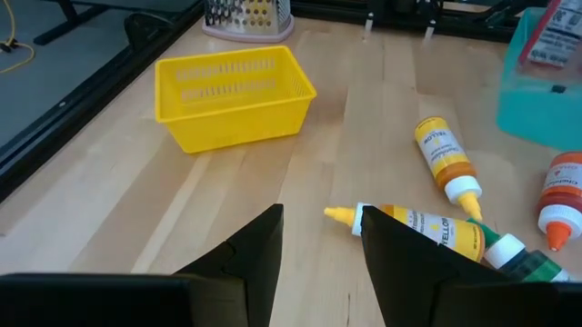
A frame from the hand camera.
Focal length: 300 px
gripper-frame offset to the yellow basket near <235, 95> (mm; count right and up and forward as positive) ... (-85, +13, +282)
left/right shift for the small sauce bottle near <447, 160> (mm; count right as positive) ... +133
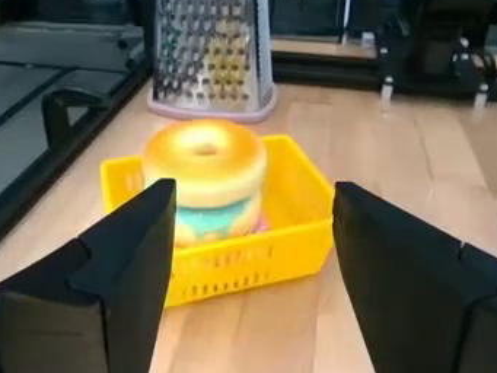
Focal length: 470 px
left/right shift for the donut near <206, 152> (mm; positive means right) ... -12
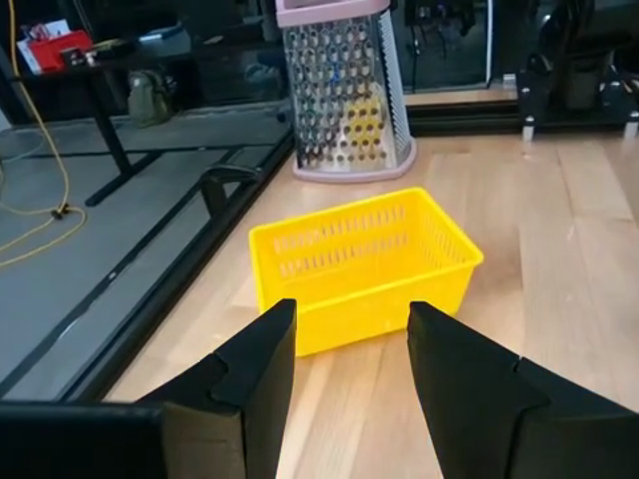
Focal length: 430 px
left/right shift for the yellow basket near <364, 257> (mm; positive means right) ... +37
